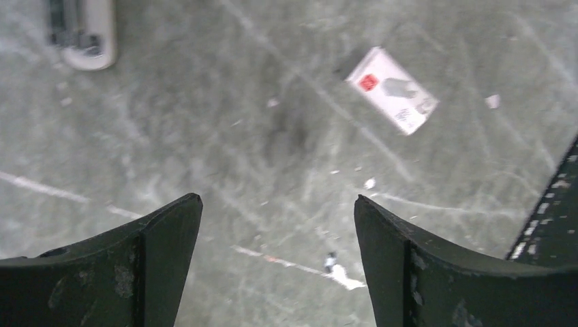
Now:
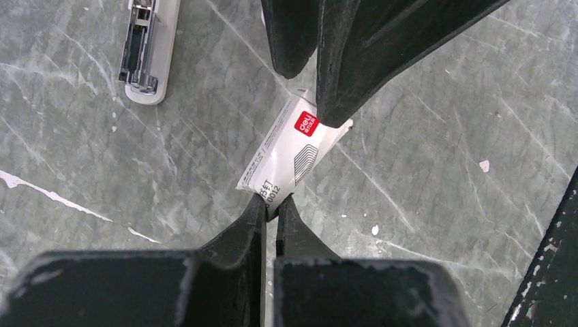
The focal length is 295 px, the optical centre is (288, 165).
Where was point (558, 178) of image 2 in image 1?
[577, 107]
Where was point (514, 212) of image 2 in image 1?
[523, 150]
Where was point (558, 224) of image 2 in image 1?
[572, 158]
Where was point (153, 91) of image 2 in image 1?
[99, 53]
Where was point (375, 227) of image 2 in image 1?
[370, 180]
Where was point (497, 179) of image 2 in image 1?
[507, 115]
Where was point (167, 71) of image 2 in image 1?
[112, 25]
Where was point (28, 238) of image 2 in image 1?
[8, 226]
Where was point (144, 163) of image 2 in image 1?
[109, 137]
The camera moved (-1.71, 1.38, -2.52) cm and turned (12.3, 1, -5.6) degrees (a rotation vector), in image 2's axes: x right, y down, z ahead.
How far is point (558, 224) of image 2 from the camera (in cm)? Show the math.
Same point in image 1: (572, 158)
Lens distortion: small
With the camera's turn undone = (572, 158) rotated by (-12.3, -1, 5.6) degrees = (566, 250)
Shift in y = 250 − 224 = 26 px
Pixels from centre = 250 − 165 = 85 px
Depth = (focal length × move down − pixels from centre × move ahead) ÷ shift = (295 × 1.38 − 85 × (-2.52)) ÷ 26 = (407.1 − (-214.2)) ÷ 26 = 621.3 ÷ 26 = 23.9 cm
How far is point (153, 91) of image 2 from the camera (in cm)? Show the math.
Same point in image 1: (99, 53)
Lens distortion: small
With the camera's turn undone = (99, 53) rotated by (-12.3, -1, 5.6) degrees = (112, 103)
Shift in x = 112 − 153 = -41 px
Pixels from centre = 112 − 288 = -176 px
Depth = (focal length × move right − pixels from centre × move ahead) ÷ shift = (295 × (-1.71) − (-176) × (-2.52)) ÷ (-41) = (-504.45 − 443.52) ÷ (-41) = -947.97 ÷ (-41) = 23.1 cm
